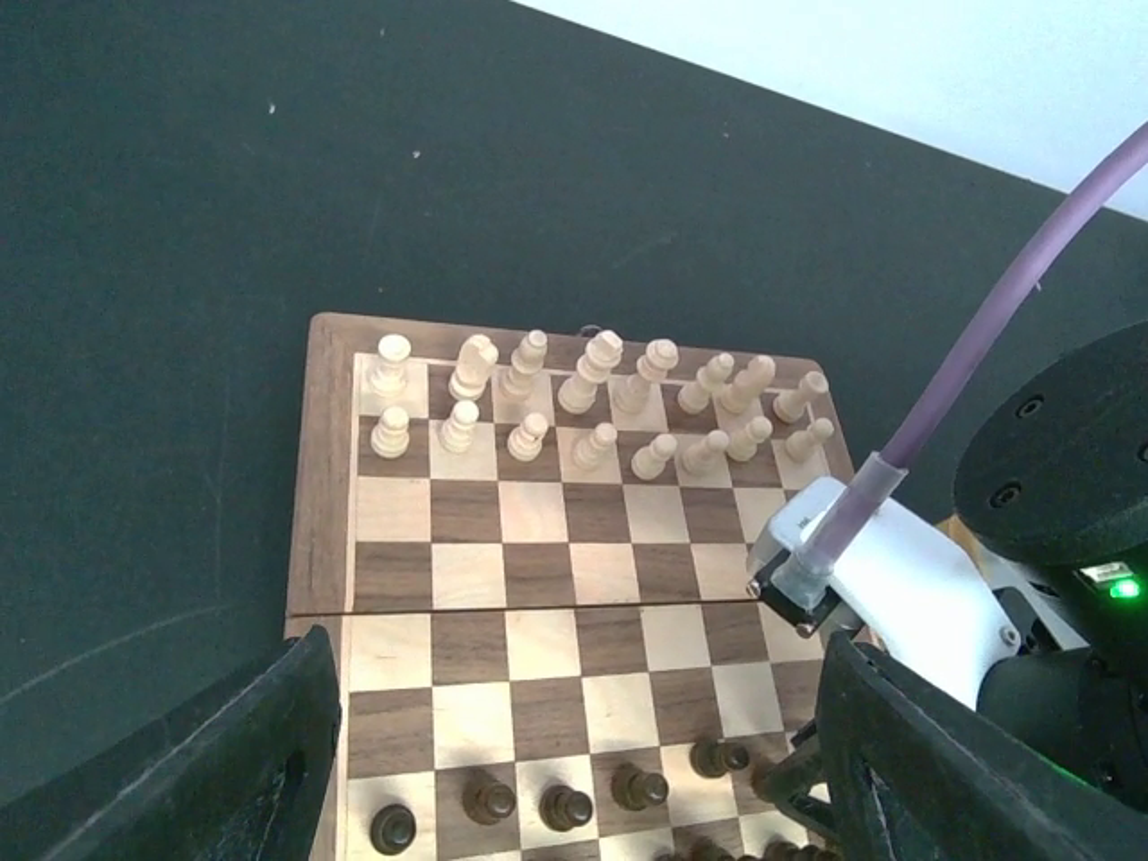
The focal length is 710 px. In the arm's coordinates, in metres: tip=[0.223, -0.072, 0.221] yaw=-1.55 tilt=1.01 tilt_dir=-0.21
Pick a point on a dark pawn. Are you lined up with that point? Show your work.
Dark pawn: at (391, 826)
Going straight down, the gripper lands at: (406, 774)
Gap right in the image ≈ -0.003 m
Gap up in the image ≈ -0.017 m
Image right, in the arm's axes = (cos(yaw), sin(yaw)) = (cos(-1.55), sin(-1.55)) = (0.021, -1.000)
Image up, in the arm's axes = (-sin(yaw), cos(yaw)) = (1.000, 0.021)
Move = gap right × image right + gap up × image up = -0.003 × (0.021, -1.000) + (-0.017) × (1.000, 0.021) = (-0.017, 0.003) m
Goal = tip + move = (0.223, -0.072) + (-0.017, 0.003) = (0.206, -0.069) m
Length of the move = √((-0.017)² + 0.003²) = 0.017 m
Lined up (within 0.02 m)? 0.017 < 0.02, so yes
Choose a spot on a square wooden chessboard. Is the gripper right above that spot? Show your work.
Square wooden chessboard: at (544, 623)
Going straight down, the gripper lands at: (406, 774)
Gap right in the image ≈ 0.050 m
Gap up in the image ≈ 0.059 m
Image right, in the arm's axes = (cos(yaw), sin(yaw)) = (cos(-1.55), sin(-1.55)) = (0.021, -1.000)
Image up, in the arm's axes = (-sin(yaw), cos(yaw)) = (1.000, 0.021)
Move = gap right × image right + gap up × image up = 0.050 × (0.021, -1.000) + 0.059 × (1.000, 0.021) = (0.060, -0.049) m
Goal = tip + move = (0.223, -0.072) + (0.060, -0.049) = (0.283, -0.121) m
Length of the move = √(0.060² + (-0.049)²) = 0.077 m
Lined up (within 0.02 m)? 0.077 ≥ 0.02, so no
